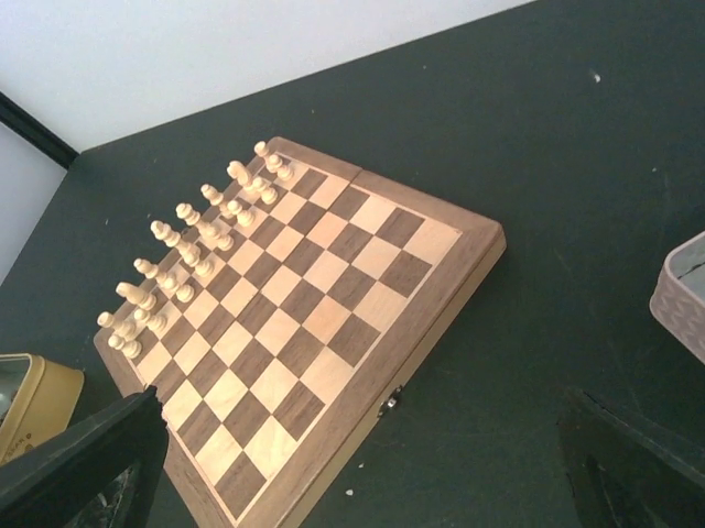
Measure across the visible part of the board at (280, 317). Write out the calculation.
Physical span: about 28.7 cm
Endpoints: (166, 470), (386, 178)
Span in the image = sqrt((386 - 166)^2 + (470 - 178)^2) = 366 px
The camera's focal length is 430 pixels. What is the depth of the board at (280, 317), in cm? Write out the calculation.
Depth = focal length * physical span / span in the image = 430 * 28.7 / 366 = 33.7 cm
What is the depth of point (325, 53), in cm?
57.6
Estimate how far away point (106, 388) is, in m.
0.423
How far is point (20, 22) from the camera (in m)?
0.594
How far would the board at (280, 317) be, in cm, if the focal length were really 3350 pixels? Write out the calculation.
Depth = focal length * physical span / span in the image = 3350 * 28.7 / 366 = 262.7 cm
